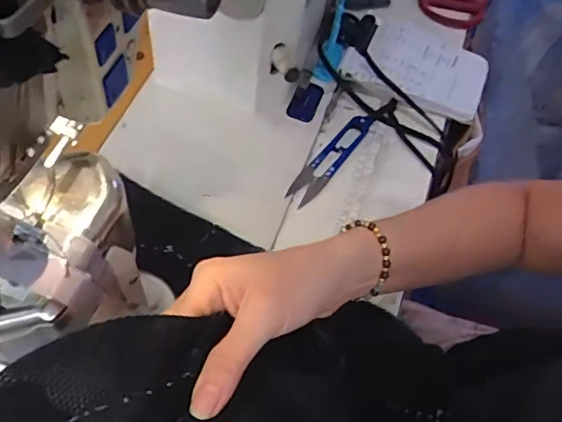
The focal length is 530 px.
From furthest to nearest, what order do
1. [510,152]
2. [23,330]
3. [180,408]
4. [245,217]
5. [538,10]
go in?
1. [538,10]
2. [510,152]
3. [245,217]
4. [180,408]
5. [23,330]

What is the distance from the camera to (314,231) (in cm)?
47.5

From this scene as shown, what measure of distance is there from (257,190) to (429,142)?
0.178 metres

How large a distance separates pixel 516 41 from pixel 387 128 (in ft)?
1.902

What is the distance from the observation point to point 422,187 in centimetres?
49.5

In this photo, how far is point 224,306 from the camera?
0.893 ft

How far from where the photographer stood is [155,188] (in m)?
0.457

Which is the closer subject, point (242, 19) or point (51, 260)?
point (51, 260)

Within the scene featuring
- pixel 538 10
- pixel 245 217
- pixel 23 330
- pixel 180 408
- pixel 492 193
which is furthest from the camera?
pixel 538 10

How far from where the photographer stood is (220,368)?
25.8 centimetres

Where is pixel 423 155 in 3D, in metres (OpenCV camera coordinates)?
(0.141, -0.055, 0.527)

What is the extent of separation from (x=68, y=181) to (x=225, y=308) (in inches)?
3.86

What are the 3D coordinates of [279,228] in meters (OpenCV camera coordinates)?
(-0.001, 0.015, 0.472)

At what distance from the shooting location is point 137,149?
0.467m

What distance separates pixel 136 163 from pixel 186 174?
0.145 ft

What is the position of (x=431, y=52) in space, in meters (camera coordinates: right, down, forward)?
(0.164, -0.173, 0.582)

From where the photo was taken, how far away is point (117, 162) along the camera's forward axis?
1.475 ft

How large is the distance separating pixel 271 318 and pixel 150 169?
0.783ft

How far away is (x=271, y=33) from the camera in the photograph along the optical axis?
0.447 m

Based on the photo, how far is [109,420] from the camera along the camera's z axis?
0.227m

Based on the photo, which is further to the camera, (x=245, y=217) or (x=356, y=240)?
(x=245, y=217)

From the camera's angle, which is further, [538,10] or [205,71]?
[538,10]

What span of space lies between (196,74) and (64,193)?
26.2 centimetres
